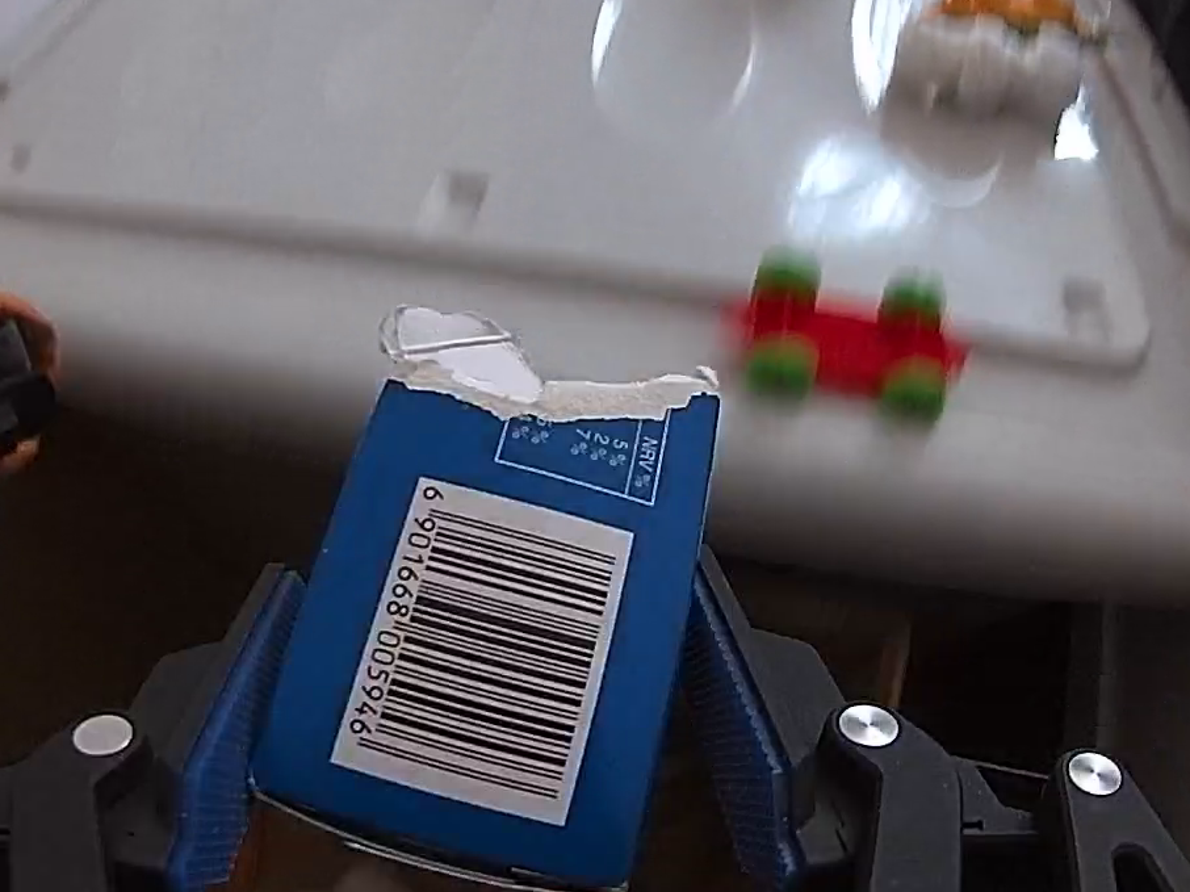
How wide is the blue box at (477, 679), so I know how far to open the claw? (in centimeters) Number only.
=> 4.7
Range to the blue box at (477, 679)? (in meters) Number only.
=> 0.092
